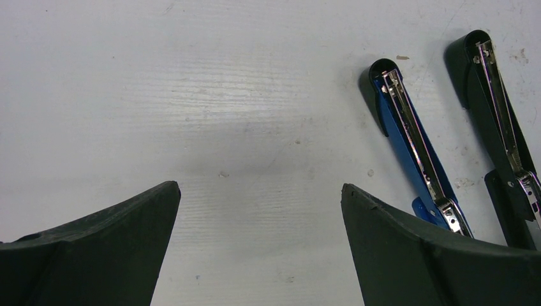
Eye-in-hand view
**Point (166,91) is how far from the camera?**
~22.8 cm

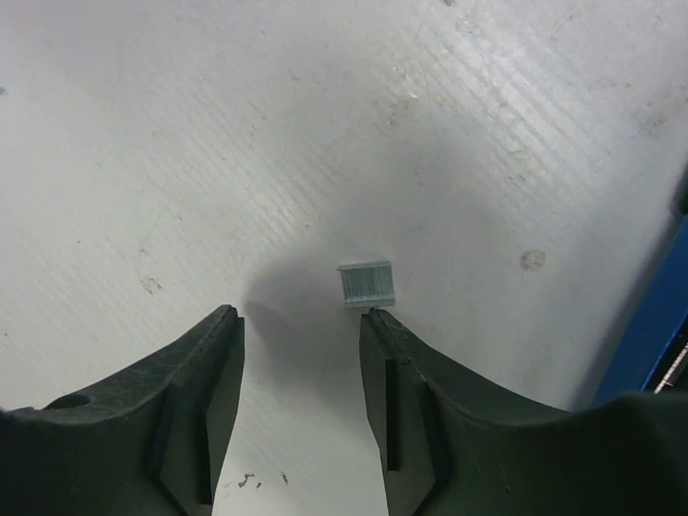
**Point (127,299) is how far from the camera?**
~16.7 cm

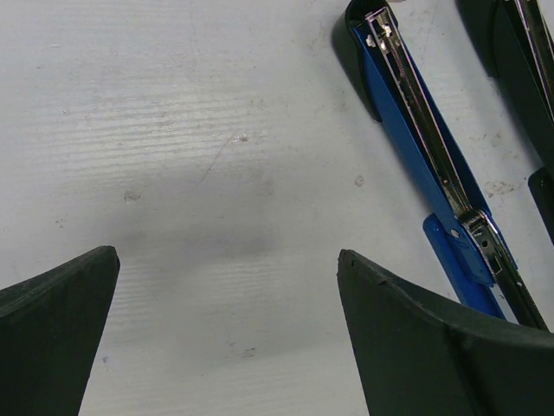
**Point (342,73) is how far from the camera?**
~22.9 cm

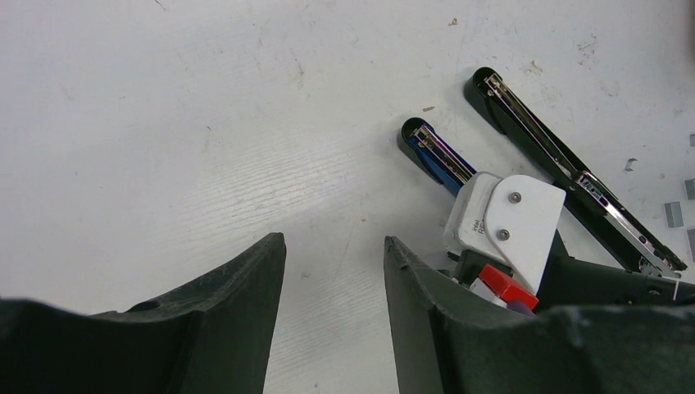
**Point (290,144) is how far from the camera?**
~31.9 cm

